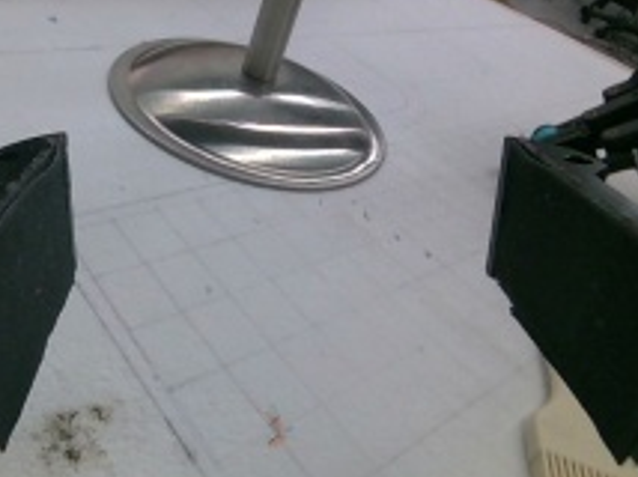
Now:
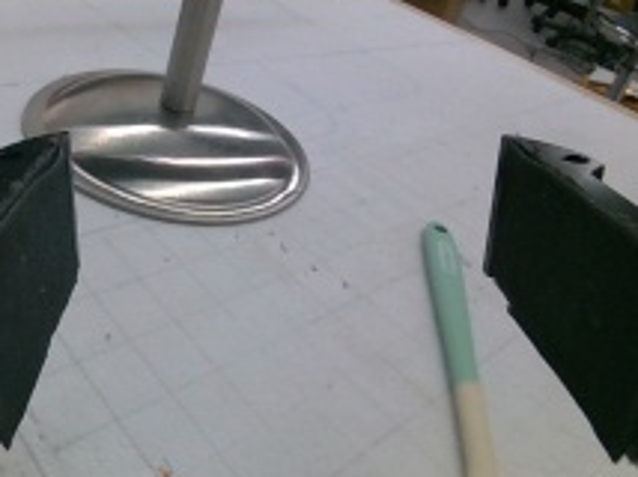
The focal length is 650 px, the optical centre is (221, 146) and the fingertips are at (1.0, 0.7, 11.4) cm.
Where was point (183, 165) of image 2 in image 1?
[267, 131]
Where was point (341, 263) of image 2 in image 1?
[423, 234]
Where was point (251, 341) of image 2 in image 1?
[343, 302]
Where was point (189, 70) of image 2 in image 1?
[273, 39]
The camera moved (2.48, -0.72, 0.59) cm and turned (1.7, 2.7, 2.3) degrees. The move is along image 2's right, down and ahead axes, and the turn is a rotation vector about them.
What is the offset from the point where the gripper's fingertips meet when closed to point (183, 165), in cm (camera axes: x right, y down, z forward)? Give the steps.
Same point in image 1: (267, 131)
Lens distortion: small
Without the rotation = (267, 131) rotated by (-1.7, -2.7, -2.3) degrees = (236, 149)
Disparity in x = 236 - 183 = 53 px
Pixels from centre = 236 - 221 = 15 px
Depth = (focal length * move right - pixels from centre * move ahead) / disparity = (650 * 2.48 - 15 * 0.59) / 53 = (1612 - 8.85) / 53 = 1603.15 / 53 = 30.2 cm
Right of the camera = (x - centre x) * depth / focal length = (183 - 221) * 30.2 / 650 = -1.8 cm
Down from the camera = (y - centre y) * depth / focal length = (165 - 146) * 30.2 / 650 = 0.9 cm
Offset = (right, down, depth) - fingertips = (-1.8, 0.9, 30.2) - (1.0, 0.7, 11.4) = (-2.8, 0.2, 18.8) cm
Would the fingertips close on that exact spot? no
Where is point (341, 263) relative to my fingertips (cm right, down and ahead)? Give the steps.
Same point in image 1: (423, 234)
Lens distortion: small
Without the rotation = (423, 234) rotated by (-1.7, -2.7, -2.3) degrees = (394, 245)
Disparity in x = 394 - 341 = 53 px
Pixels from centre = 394 - 221 = 173 px
Depth = (focal length * move right - pixels from centre * move ahead) / disparity = (650 * 2.48 - 173 * 0.59) / 53 = (1612 - 102.07) / 53 = 1509.93 / 53 = 28.5 cm
Right of the camera = (x - centre x) * depth / focal length = (341 - 221) * 28.5 / 650 = 5.3 cm
Down from the camera = (y - centre y) * depth / focal length = (263 - 146) * 28.5 / 650 = 5.1 cm
Offset = (right, down, depth) - fingertips = (5.3, 5.1, 28.5) - (1.0, 0.7, 11.4) = (4.3, 4.4, 17.1) cm
Would the fingertips close on that exact spot? no
